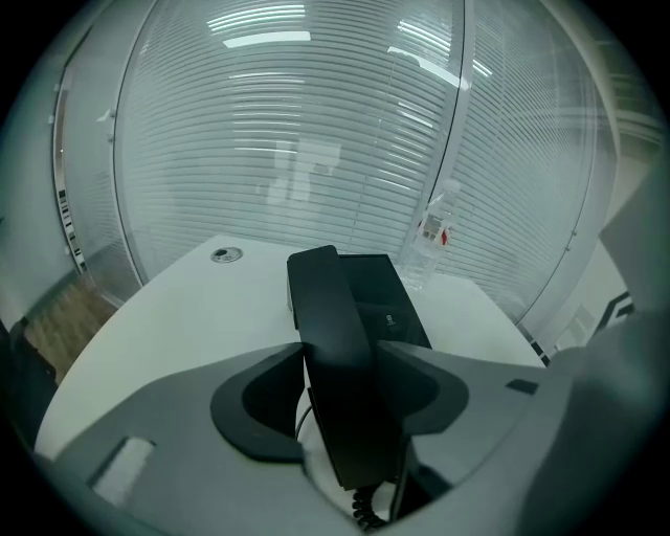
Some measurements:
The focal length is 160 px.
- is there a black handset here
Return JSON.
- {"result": true}
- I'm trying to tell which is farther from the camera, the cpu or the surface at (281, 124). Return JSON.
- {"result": null}
